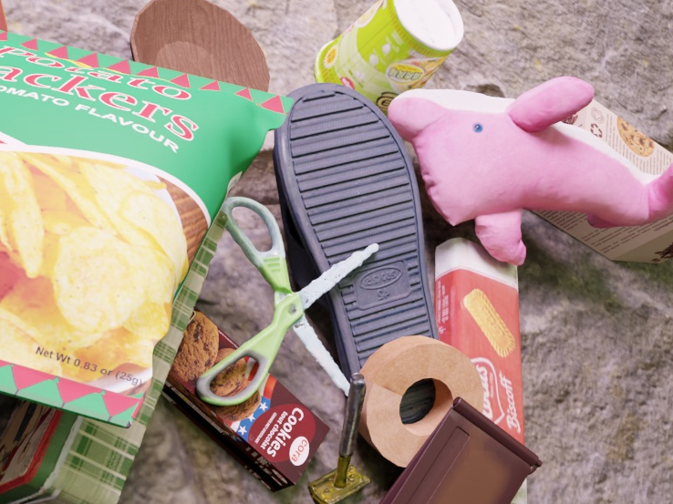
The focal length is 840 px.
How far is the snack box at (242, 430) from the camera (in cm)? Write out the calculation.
Edge pixels: (179, 347), (308, 463)
Physical span ≈ 11.9 cm
Span in the image = √((308 - 179)² + (463 - 347)²) = 173 px
Depth = focal length × physical span / span in the image = 840 × 11.9 / 173 = 57.8 cm
